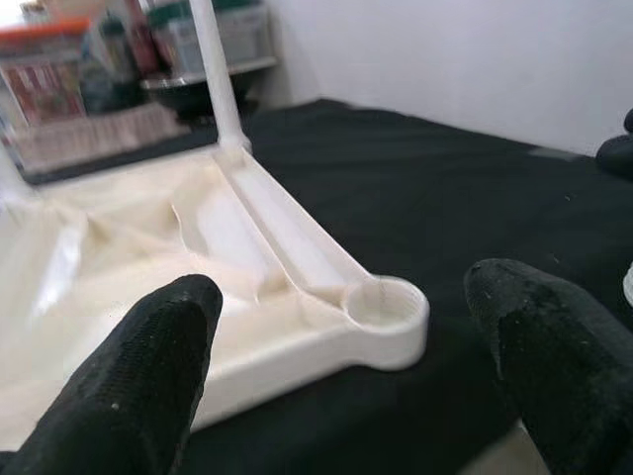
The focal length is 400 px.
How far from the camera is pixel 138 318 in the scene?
0.074 m

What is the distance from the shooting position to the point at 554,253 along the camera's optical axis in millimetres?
354

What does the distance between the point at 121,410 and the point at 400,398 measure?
21.9cm

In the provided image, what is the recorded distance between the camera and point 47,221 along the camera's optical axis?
1.401ft

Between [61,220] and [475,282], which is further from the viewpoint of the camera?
[61,220]

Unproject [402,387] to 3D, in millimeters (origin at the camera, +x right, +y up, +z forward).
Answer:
(54, -95, 254)

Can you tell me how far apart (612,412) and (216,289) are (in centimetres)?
7.8

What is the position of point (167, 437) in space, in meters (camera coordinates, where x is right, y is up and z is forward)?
(-0.025, -0.033, 0.066)

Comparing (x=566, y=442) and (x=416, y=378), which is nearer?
(x=566, y=442)

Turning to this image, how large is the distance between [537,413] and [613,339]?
0.020 meters

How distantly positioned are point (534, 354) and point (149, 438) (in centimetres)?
6.8

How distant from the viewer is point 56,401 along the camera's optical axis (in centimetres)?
6.1

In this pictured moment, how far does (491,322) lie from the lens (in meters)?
0.088

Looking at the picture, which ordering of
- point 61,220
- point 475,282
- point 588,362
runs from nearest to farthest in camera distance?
point 588,362 → point 475,282 → point 61,220

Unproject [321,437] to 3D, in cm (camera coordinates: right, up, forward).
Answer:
(0.3, -11.8, 23.5)

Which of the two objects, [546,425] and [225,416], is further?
[225,416]

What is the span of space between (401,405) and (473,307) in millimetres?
175

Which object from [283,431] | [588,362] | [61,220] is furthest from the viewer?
[61,220]

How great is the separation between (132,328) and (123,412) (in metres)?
0.016

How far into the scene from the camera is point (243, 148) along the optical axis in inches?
25.55

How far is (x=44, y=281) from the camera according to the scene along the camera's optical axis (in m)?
0.349

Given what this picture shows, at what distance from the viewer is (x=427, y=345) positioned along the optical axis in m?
0.272

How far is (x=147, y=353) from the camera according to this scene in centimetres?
6.9
